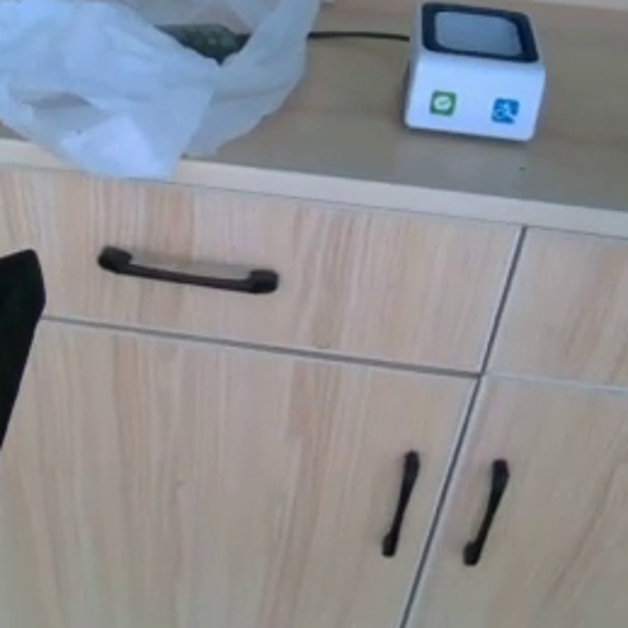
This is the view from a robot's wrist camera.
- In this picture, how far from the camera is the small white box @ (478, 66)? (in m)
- 0.549 meters.
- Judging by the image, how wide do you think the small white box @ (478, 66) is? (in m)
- 0.091 meters.
